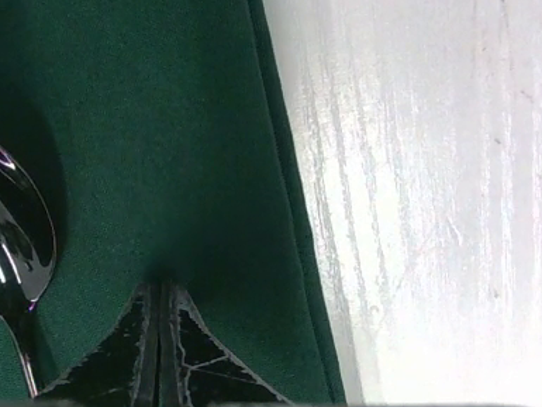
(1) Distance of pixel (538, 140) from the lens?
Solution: Approx. 146 millimetres.
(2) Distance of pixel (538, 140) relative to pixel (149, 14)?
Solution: Approx. 89 millimetres.
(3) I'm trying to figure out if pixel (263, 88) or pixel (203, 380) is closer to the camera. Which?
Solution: Pixel (203, 380).
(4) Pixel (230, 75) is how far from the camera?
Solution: Approx. 132 millimetres.
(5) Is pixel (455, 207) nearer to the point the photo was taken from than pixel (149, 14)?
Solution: No.
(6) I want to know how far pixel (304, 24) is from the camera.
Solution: Approx. 134 millimetres.
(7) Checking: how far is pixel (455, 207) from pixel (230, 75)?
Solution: Approx. 61 millimetres.
